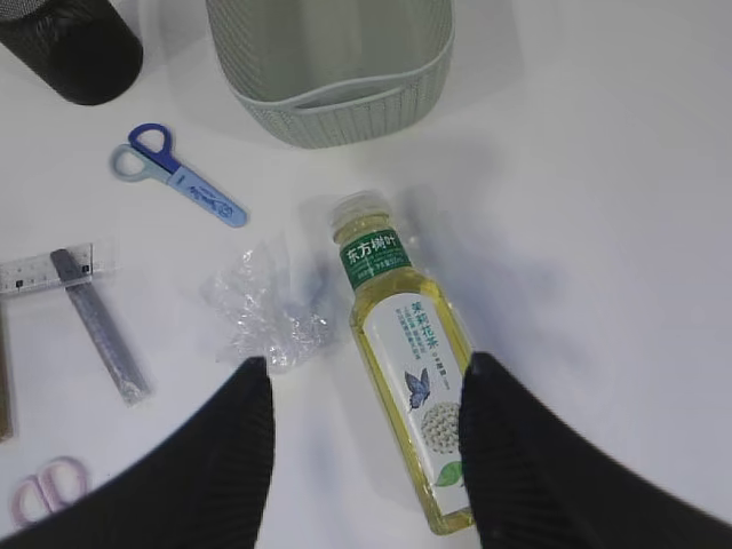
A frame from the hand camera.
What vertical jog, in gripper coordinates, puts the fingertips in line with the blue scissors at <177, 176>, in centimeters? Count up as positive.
-5.0
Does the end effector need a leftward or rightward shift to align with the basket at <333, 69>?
left
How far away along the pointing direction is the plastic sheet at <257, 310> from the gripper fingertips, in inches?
9.7
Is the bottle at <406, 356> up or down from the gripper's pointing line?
down
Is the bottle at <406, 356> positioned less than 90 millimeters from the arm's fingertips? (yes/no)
no
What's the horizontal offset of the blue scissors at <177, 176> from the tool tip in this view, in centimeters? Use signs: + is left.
13.4
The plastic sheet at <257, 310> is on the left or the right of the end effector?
left
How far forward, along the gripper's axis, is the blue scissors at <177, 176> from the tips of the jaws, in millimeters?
317
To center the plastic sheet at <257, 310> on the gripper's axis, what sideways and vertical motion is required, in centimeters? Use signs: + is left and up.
[7.0, -12.8]
